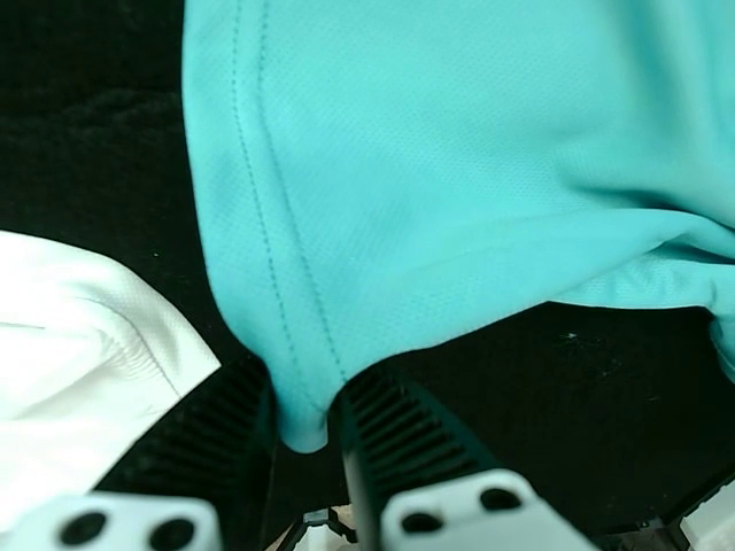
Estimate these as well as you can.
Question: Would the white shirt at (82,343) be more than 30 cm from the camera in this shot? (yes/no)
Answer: no

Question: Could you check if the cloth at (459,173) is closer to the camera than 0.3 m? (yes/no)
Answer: yes

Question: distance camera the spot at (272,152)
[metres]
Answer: roughly 0.135 m

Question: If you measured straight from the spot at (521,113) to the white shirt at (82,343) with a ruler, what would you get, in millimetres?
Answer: roughly 148 mm

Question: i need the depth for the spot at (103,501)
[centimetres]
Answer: roughly 7.4 cm

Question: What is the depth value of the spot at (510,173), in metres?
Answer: roughly 0.158 m

